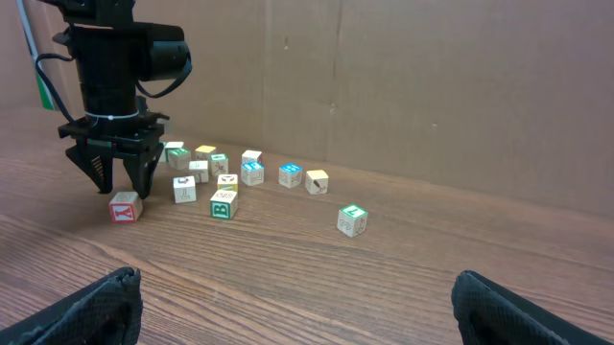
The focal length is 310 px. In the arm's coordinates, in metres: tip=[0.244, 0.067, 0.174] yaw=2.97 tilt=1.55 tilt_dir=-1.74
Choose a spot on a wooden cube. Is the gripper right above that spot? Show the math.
Wooden cube: at (224, 200)
Spot straight below the gripper: below the image
Gap right in the image ≈ -0.102 m
Gap up in the image ≈ 0.302 m
Image right, in the arm's axes = (cos(yaw), sin(yaw)) = (cos(2.97), sin(2.97)) = (-0.985, 0.171)
Image up, in the arm's axes = (-sin(yaw), cos(yaw)) = (-0.171, -0.985)
Move = gap right × image right + gap up × image up = -0.102 × (-0.985, 0.171) + 0.302 × (-0.171, -0.985) = (0.049, -0.315) m
Goal = tip + move = (0.244, 0.067) + (0.049, -0.315) = (0.293, -0.248) m
Distance to move = √(0.049² + (-0.315)²) = 0.319 m
Lined up (within 0.02 m)? 0.319 ≥ 0.02, so no
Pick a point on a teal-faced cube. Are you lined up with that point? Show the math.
Teal-faced cube: at (291, 171)
Spot straight below the gripper: below the image
Gap right in the image ≈ -0.015 m
Gap up in the image ≈ 0.409 m
Image right, in the arm's axes = (cos(yaw), sin(yaw)) = (cos(2.97), sin(2.97)) = (-0.985, 0.171)
Image up, in the arm's axes = (-sin(yaw), cos(yaw)) = (-0.171, -0.985)
Move = gap right × image right + gap up × image up = -0.015 × (-0.985, 0.171) + 0.409 × (-0.171, -0.985) = (-0.055, -0.405) m
Goal = tip + move = (0.244, 0.067) + (-0.055, -0.405) = (0.189, -0.338) m
Distance to move = √((-0.055)² + (-0.405)²) = 0.409 m
Lined up (within 0.02 m)? 0.409 ≥ 0.02, so no
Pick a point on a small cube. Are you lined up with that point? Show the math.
Small cube: at (352, 215)
Spot straight below the gripper: below the image
Gap right in the image ≈ 0.074 m
Gap up in the image ≈ 0.283 m
Image right, in the arm's axes = (cos(yaw), sin(yaw)) = (cos(2.97), sin(2.97)) = (-0.985, 0.171)
Image up, in the arm's axes = (-sin(yaw), cos(yaw)) = (-0.171, -0.985)
Move = gap right × image right + gap up × image up = 0.074 × (-0.985, 0.171) + 0.283 × (-0.171, -0.985) = (-0.121, -0.266) m
Goal = tip + move = (0.244, 0.067) + (-0.121, -0.266) = (0.123, -0.199) m
Distance to move = √((-0.121)² + (-0.266)²) = 0.292 m
Lined up (within 0.02 m)? 0.292 ≥ 0.02, so no
